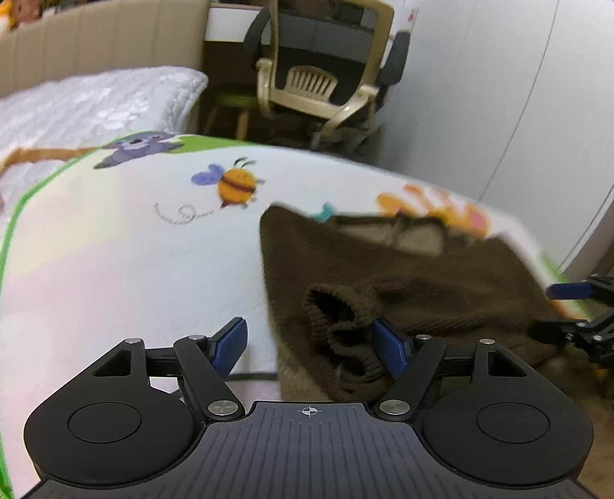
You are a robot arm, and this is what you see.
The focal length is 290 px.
the bee near (234, 185)-the green stool near (234, 102) closer to camera = the bee
the spot at pixel (547, 168) depth = 59.7 cm
the white desk near (229, 23) camera range = 88.9 cm
the spot at pixel (59, 257) to the green stool near (234, 102) straight line = 130.9 cm
the office chair near (323, 70) camera distance = 93.0 cm
farther item, the quilted white pillow near (93, 101) vs the cartoon-print mat near (113, 249) = the quilted white pillow
the spot at pixel (351, 15) depth value = 79.2 cm
